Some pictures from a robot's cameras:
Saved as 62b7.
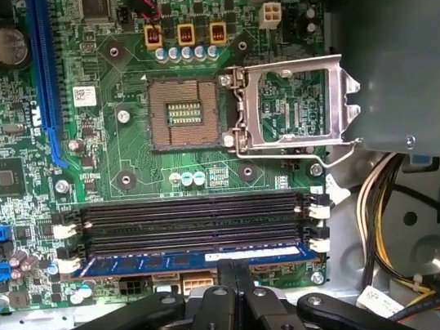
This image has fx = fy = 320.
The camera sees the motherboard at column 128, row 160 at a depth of 194 mm.
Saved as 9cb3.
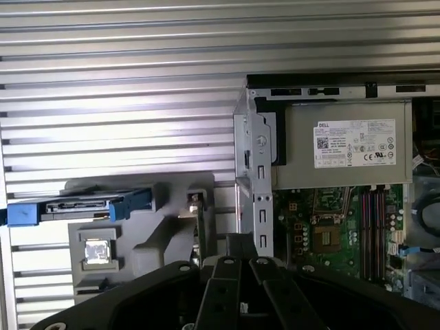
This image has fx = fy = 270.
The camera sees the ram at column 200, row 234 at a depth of 330 mm.
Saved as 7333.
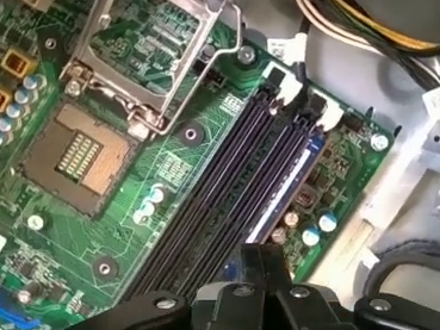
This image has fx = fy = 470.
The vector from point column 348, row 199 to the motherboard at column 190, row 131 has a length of 79 mm.
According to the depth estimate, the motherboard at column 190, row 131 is 212 mm from the camera.
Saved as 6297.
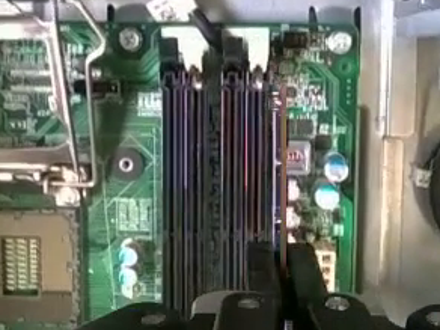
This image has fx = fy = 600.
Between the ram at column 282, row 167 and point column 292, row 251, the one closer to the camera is point column 292, row 251.
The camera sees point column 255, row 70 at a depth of 192 mm.
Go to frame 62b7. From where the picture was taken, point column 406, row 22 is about 138 mm away.
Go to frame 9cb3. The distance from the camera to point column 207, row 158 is 402 mm.
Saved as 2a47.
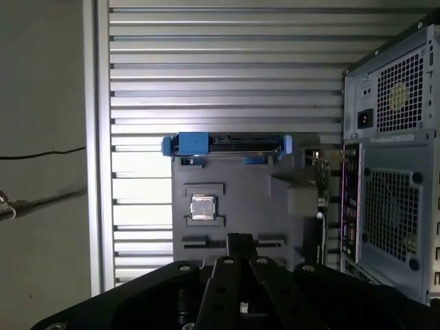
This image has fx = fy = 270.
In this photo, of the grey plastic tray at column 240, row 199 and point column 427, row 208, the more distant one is the grey plastic tray at column 240, row 199.
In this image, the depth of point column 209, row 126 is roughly 397 mm.
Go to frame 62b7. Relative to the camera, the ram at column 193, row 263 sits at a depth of 174 mm.
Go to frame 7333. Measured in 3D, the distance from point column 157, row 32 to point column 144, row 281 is 112 mm.
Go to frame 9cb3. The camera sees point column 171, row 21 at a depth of 391 mm.
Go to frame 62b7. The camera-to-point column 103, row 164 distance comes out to 192 mm.
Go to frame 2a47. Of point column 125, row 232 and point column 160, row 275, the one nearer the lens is point column 160, row 275.
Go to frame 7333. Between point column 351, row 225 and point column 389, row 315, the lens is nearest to point column 389, row 315.
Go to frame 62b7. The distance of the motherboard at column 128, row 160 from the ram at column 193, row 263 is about 73 mm.
